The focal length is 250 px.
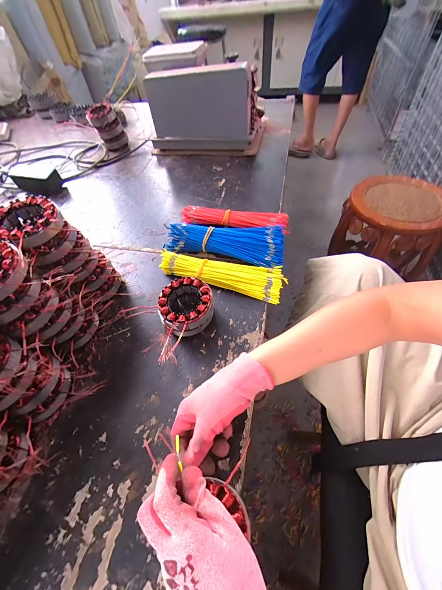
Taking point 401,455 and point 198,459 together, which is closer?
point 198,459

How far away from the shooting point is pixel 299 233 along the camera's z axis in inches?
49.78

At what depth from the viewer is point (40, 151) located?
3.021ft

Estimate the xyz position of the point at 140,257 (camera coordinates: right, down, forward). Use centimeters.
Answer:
(-17.6, -8.1, 55.0)

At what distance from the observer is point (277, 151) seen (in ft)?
2.456

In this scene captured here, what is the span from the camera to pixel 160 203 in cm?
67.2

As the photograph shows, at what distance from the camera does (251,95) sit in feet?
2.346

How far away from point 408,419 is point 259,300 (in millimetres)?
289

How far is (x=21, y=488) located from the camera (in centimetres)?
32.7

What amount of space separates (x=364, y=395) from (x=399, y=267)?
0.845 metres

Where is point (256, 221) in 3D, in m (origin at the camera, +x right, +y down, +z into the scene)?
(0.079, -0.163, 0.557)

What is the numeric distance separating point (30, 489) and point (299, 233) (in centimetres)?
126.3

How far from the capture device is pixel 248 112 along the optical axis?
2.494 ft

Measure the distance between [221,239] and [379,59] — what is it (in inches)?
89.28

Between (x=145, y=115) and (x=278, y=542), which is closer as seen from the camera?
(x=278, y=542)

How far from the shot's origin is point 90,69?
5.705ft

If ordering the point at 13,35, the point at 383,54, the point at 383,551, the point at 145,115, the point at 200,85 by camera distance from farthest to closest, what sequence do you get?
the point at 383,54, the point at 13,35, the point at 145,115, the point at 200,85, the point at 383,551

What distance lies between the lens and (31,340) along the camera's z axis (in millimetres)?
355

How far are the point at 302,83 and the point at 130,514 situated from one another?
1.911m

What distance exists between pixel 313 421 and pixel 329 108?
2.474 metres

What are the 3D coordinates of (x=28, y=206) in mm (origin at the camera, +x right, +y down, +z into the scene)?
(-281, -130, 369)

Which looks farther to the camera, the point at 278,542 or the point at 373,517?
the point at 278,542

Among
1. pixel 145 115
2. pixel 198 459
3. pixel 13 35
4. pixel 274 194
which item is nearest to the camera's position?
pixel 198 459
